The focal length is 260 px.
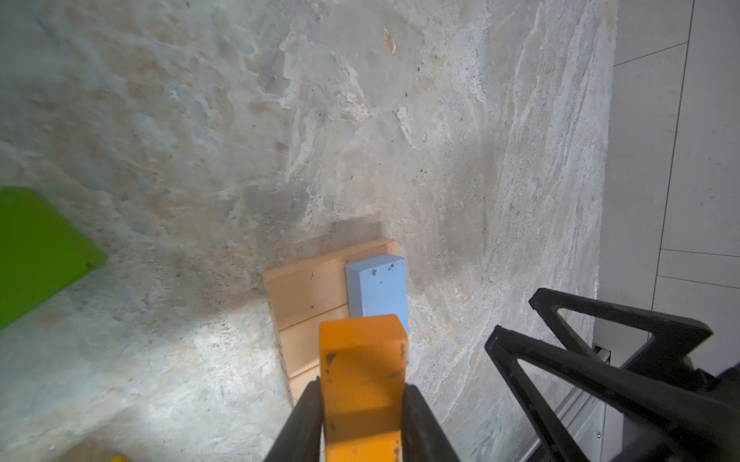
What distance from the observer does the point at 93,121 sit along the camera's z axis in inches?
3.59

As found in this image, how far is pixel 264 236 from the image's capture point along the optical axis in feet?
0.416

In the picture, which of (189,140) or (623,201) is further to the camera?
(623,201)

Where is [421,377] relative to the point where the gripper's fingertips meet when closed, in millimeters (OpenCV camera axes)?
(51, 45, 108)

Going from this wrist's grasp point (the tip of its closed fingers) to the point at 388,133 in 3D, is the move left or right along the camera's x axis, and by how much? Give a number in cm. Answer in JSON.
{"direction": "right", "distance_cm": 2.0}

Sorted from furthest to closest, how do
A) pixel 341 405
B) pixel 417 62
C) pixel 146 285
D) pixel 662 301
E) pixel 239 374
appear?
pixel 662 301 → pixel 417 62 → pixel 239 374 → pixel 146 285 → pixel 341 405

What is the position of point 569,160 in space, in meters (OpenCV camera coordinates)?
(0.234, -0.089, 0.285)

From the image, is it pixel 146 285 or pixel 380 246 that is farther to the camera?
pixel 380 246

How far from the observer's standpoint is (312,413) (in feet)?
0.244

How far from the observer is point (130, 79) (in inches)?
3.73

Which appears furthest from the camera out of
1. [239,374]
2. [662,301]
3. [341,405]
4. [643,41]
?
[662,301]

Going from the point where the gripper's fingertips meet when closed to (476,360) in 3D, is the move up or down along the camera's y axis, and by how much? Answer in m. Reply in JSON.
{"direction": "down", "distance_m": 0.049}

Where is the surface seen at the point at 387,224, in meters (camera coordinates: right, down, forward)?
(0.019, -0.013, 0.165)

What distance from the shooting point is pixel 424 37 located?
0.161 metres

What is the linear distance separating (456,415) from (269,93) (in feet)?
0.898

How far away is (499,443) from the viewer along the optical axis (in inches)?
11.28

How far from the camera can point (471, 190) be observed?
20.3 cm

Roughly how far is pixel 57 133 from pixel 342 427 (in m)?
0.133

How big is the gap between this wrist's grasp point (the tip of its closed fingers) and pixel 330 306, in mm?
48

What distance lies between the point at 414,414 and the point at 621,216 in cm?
51.6

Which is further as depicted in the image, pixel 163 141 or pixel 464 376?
pixel 464 376

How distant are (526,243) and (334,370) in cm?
25.6

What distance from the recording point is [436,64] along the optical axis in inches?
6.65

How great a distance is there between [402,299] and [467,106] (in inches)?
5.66

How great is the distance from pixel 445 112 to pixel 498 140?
6.7 cm

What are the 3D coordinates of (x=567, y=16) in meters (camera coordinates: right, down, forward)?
(0.199, -0.203, 0.245)

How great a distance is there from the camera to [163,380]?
0.113 m
